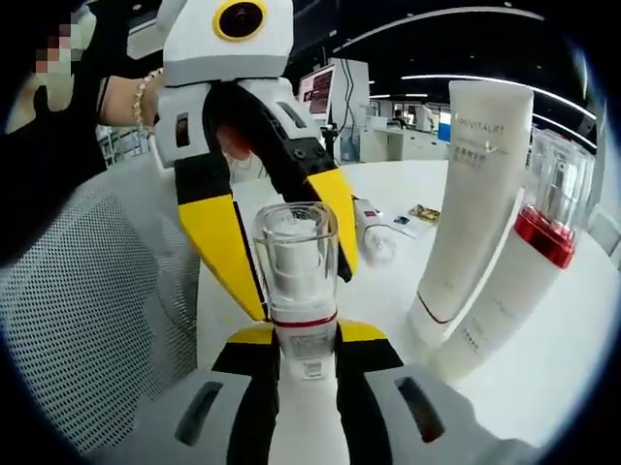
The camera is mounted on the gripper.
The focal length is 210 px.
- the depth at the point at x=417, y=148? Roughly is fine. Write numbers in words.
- Two thousand three hundred ninety millimetres.
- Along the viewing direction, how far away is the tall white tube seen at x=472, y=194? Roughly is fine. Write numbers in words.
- Eighty-three millimetres.
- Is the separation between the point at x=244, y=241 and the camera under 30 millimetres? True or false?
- False.
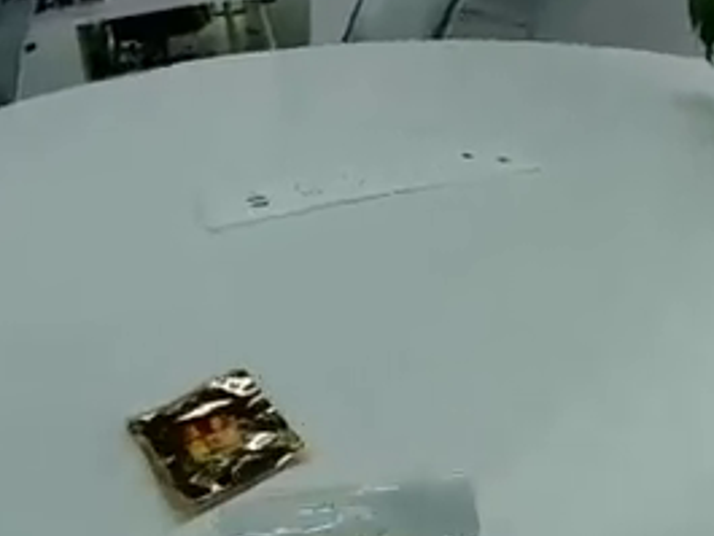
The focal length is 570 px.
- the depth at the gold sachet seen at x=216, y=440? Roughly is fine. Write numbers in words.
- Two hundred thirty-seven millimetres.
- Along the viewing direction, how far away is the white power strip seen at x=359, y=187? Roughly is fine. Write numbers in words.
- Four hundred fifty-three millimetres.
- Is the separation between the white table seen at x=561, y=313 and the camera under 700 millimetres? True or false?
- True.
